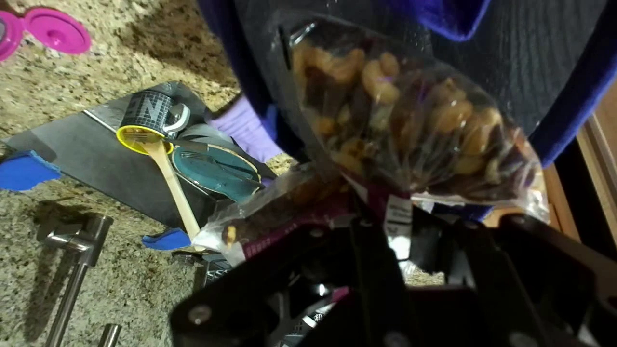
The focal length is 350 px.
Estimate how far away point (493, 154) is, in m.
0.132
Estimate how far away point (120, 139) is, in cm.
63.7
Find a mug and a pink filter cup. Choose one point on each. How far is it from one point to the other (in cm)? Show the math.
Mug: pixel (157, 117), depth ≈ 60.5 cm
Pink filter cup: pixel (50, 24), depth ≈ 33.8 cm
Offset in the image plane ≈ 4.8 cm
Depth offset = 60.5 − 33.8 = 26.7 cm
Total distance = √(offset in the image plane² + depth offset²) = √(4.8² + 26.7²) = 27.1 cm
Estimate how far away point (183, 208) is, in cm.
70.2
